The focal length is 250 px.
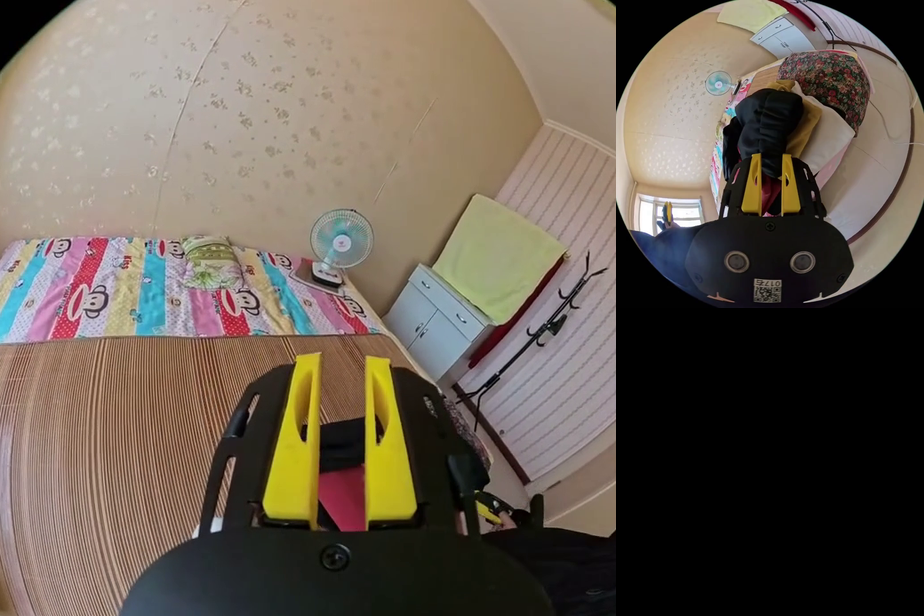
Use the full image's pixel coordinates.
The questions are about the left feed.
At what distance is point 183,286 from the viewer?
894mm

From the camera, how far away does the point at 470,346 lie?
4.975 feet

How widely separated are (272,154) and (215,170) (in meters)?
0.274

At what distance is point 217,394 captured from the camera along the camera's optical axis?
553 mm

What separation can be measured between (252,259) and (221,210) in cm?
29.7

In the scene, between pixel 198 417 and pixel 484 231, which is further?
pixel 484 231

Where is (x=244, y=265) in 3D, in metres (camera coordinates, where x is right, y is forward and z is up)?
(-0.302, 1.195, 0.208)

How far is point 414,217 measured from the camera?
1670mm

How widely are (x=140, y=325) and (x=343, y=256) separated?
0.969 m

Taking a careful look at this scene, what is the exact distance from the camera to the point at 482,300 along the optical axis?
61.44 inches

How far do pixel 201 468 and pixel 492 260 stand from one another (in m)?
2.043

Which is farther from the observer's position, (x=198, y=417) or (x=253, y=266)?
(x=253, y=266)

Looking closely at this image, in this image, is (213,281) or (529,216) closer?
(213,281)

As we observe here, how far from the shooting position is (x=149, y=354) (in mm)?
575

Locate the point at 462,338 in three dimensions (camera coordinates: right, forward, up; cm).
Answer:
(110.3, 157.0, -18.2)

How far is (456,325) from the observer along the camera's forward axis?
1.619 m

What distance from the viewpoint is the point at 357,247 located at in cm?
125.5
